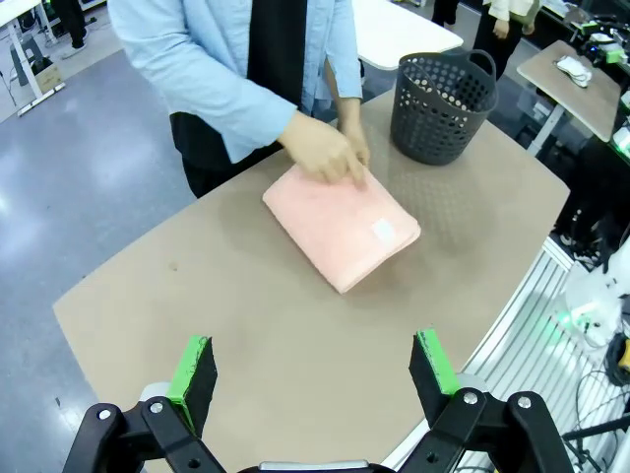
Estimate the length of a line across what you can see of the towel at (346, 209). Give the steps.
Real size ≈ 19.7 cm
Edges: (300, 248), (379, 182)
Size in pixels = √((379 − 300)² + (248 − 182)²) = 103 px
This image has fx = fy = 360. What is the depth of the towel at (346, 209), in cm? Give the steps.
Depth = focal length × real size ÷ size in pixels = 360 × 19.7 ÷ 103 = 68.9 cm
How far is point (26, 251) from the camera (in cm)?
152.6
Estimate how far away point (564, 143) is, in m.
2.365
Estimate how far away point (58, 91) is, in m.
2.270
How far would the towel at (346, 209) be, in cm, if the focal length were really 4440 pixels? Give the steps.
Depth = focal length × real size ÷ size in pixels = 4440 × 19.7 ÷ 103 = 849.2 cm
